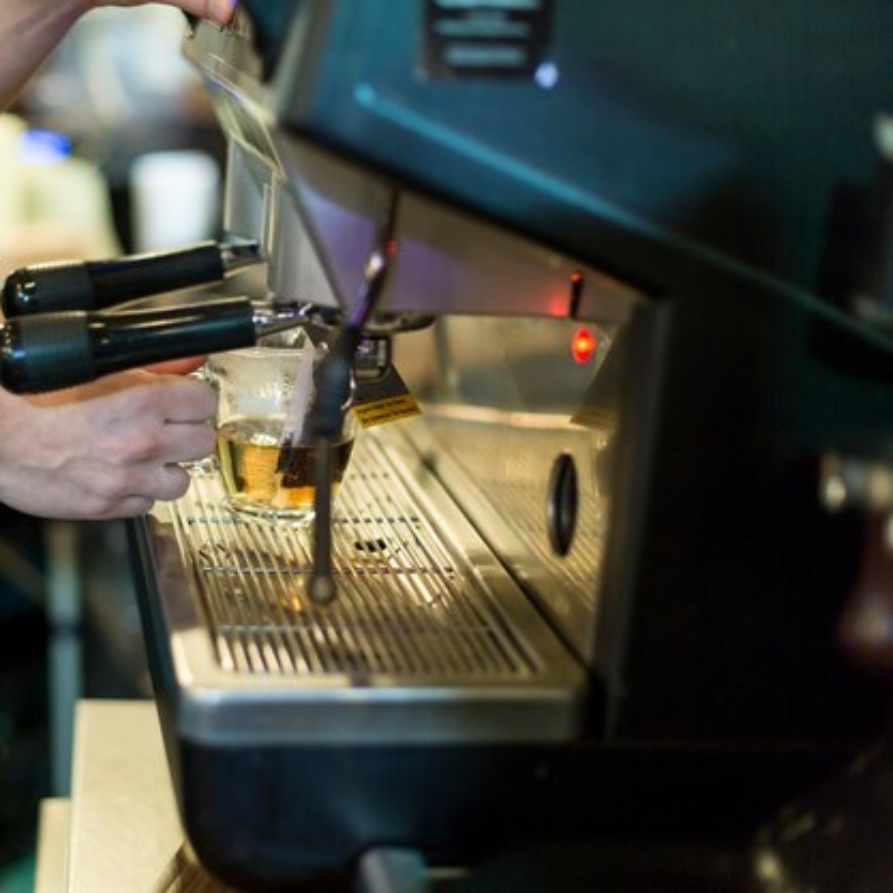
- Please work out how wide the glass cup near column 270, row 431 is.
1: 0.06 m
2: 0.08 m
- 2
- How far does the steam wand lie from the point of view of this shot?
1: 0.66 m
2: 1.23 m
- 2
